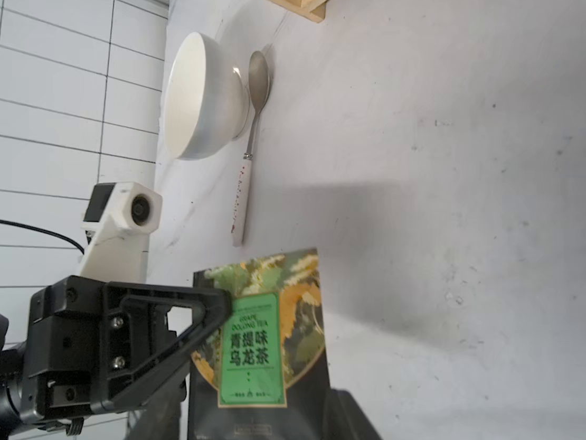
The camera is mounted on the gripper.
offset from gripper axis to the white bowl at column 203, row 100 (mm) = left 46, up 27
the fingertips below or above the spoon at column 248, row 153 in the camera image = below
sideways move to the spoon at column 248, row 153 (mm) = left 7
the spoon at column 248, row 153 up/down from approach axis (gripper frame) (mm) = down 25
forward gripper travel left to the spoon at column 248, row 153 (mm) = 279
